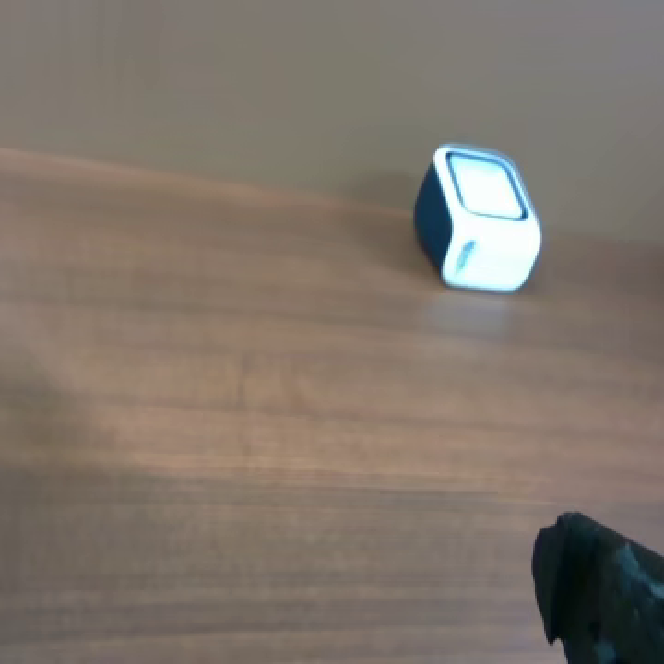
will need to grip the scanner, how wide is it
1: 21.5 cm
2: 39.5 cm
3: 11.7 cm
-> 3
